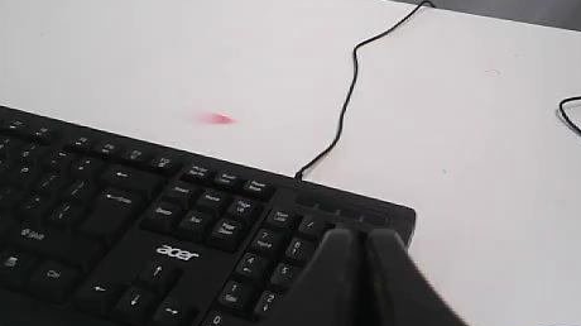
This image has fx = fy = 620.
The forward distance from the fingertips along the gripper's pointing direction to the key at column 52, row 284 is 156 mm.
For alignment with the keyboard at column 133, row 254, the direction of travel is left.
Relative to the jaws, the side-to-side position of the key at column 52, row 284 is 143 mm to the left.
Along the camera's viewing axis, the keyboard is 317 mm out.
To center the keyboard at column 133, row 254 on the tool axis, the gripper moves 111 mm to the left and 95 mm down.
